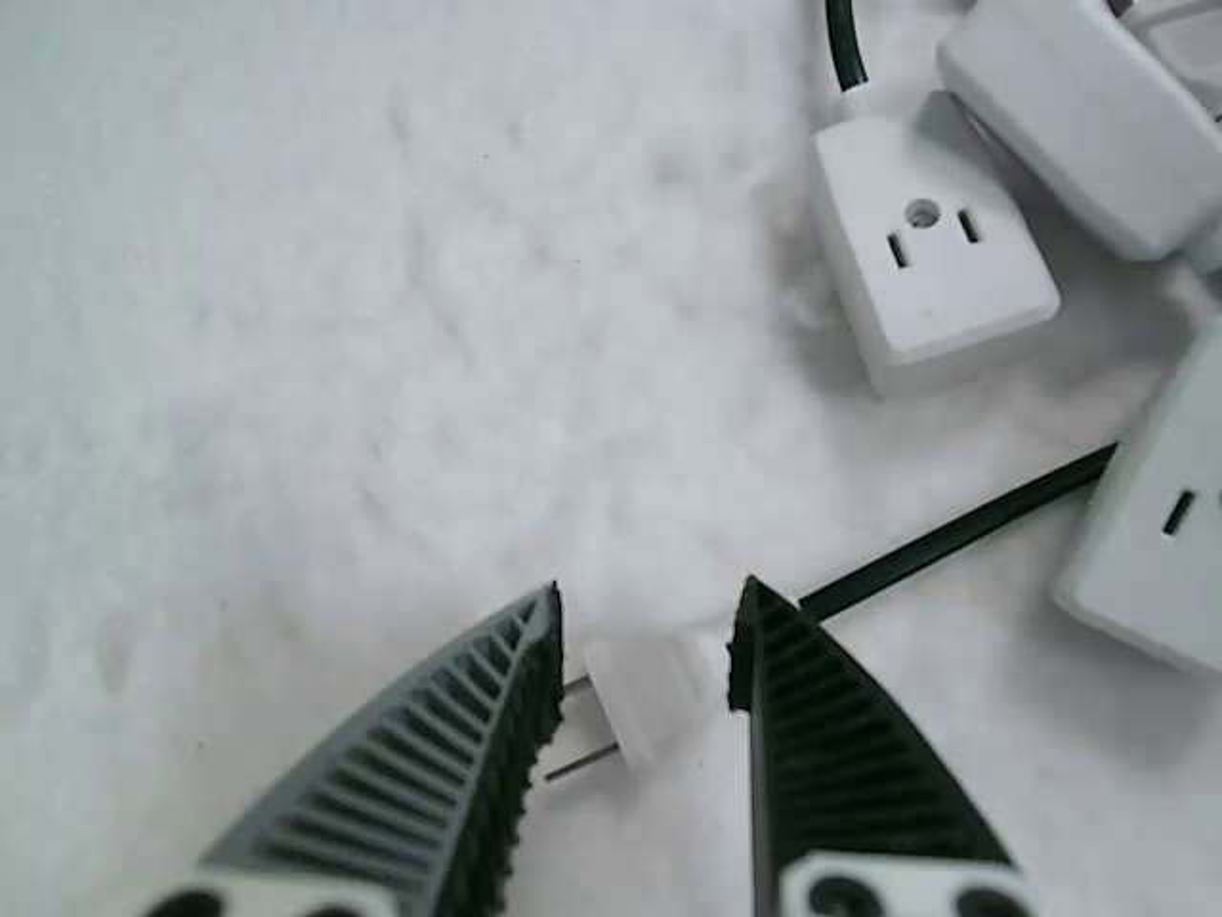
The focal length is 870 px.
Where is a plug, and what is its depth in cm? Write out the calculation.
Position in the image: (936, 262)
Edge pixels: (882, 117), (977, 371)
Apparent size = √((977 − 882)² + (371 − 117)²) = 271 px
Physical size ≈ 4.4 cm
Distance from the camera = focal length × physical size / apparent size = 870 × 4.4 / 271 = 14.1 cm
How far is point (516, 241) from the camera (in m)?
0.168
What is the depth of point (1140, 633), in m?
0.112
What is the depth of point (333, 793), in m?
0.088
